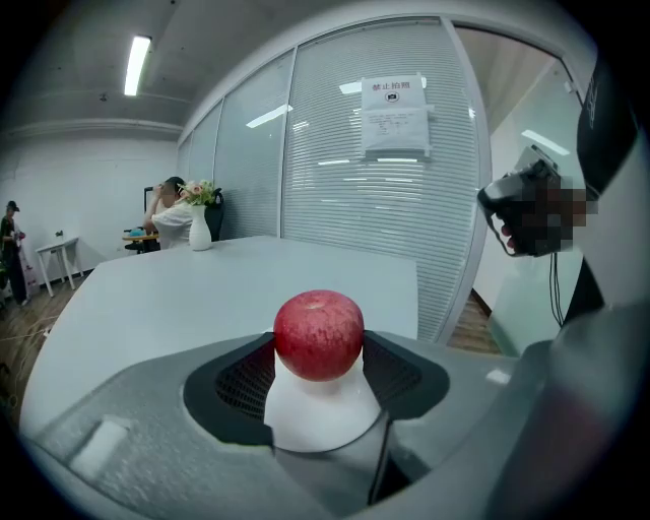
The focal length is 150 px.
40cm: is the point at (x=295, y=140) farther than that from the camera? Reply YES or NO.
YES.
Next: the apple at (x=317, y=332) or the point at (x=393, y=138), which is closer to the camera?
The apple at (x=317, y=332) is closer.
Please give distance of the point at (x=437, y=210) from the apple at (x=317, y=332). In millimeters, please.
About 766mm apart.
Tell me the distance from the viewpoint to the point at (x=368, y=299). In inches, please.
The depth is 12.0in.
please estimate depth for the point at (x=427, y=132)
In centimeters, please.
The point at (x=427, y=132) sits about 50.6cm away.
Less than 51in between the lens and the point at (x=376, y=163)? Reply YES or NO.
YES.
